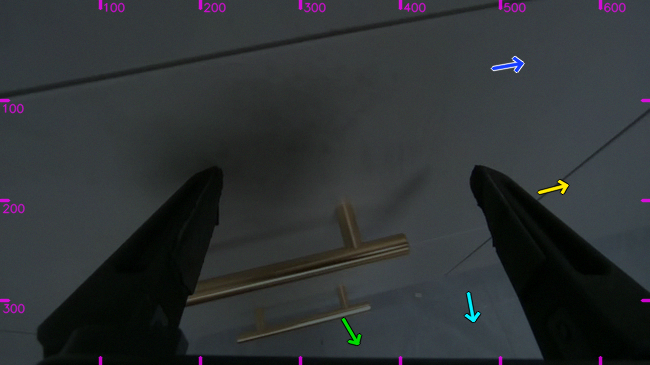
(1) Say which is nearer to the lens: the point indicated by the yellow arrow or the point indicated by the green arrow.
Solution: The point indicated by the yellow arrow is closer to the camera.
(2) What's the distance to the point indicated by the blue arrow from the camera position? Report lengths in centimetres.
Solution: Roughly 12.1 centimeters.
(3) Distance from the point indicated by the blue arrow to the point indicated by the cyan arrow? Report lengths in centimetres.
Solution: About 58.1 centimeters.
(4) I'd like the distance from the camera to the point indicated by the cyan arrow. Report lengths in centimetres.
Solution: Around 58.7 centimeters.
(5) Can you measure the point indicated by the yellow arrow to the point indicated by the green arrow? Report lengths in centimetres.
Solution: 44.7 centimeters
